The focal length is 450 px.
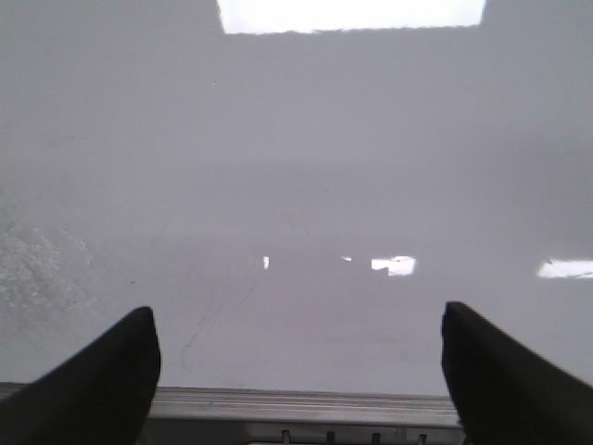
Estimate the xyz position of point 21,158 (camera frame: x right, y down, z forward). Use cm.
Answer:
(-18.9, -3.7, 31.1)

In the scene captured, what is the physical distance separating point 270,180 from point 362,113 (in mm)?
75

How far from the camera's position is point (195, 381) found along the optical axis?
11.90 inches

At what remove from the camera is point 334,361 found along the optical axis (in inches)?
11.69

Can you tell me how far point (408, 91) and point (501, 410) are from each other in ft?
0.805

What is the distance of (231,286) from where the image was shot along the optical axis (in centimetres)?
30.2

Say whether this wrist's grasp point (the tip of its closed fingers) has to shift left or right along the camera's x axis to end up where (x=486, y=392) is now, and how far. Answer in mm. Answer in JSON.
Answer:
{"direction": "right", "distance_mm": 36}

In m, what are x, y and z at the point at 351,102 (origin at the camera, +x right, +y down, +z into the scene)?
(0.034, -0.073, 0.299)

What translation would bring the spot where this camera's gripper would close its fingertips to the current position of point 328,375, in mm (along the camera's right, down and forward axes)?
(18, 74, 180)

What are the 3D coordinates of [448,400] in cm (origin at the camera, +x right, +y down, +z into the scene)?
(3.5, 4.4, 10.7)

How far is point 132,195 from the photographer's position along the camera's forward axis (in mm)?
306

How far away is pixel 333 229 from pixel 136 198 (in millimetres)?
133

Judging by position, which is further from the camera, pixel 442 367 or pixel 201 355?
pixel 201 355

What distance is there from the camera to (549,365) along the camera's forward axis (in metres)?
0.083

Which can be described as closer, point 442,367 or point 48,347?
point 442,367

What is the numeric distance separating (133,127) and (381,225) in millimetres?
178

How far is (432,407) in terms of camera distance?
29.1cm

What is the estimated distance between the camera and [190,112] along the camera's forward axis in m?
0.305

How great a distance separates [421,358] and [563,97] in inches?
7.46

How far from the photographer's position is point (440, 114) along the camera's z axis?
0.296 m

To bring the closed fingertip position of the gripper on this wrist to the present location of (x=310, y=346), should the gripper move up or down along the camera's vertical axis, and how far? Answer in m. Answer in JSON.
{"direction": "down", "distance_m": 0.056}

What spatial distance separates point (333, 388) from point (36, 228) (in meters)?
0.226

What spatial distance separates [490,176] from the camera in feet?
0.961

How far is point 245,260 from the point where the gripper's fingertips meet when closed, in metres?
0.188
